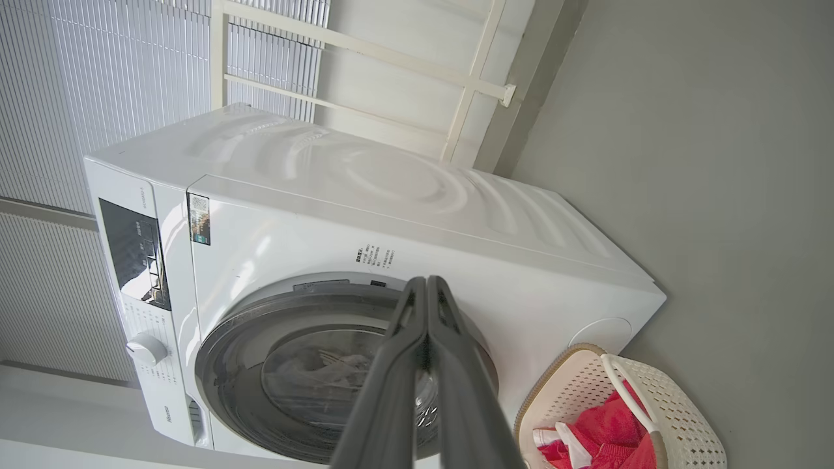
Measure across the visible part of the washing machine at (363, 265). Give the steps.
Actual span ≈ 92.4 cm
Edge pixels: (121, 320), (582, 216)
Span in the image = √((582 − 121)² + (320 − 216)²) = 473 px
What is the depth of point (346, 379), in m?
0.597
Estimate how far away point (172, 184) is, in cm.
38.4
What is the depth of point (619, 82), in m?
0.777
